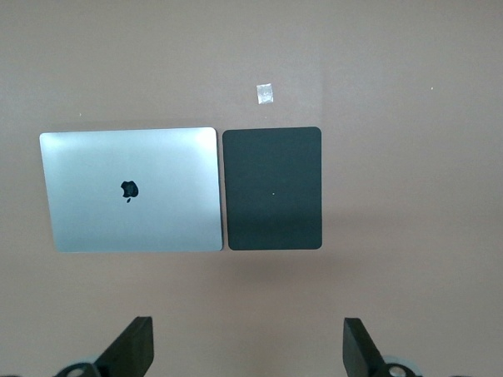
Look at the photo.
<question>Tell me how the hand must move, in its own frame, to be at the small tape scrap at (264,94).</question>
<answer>Right by 0.2 cm, up by 20.5 cm, forward by 37.3 cm.</answer>
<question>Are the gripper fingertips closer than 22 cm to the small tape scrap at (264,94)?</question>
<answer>No.</answer>
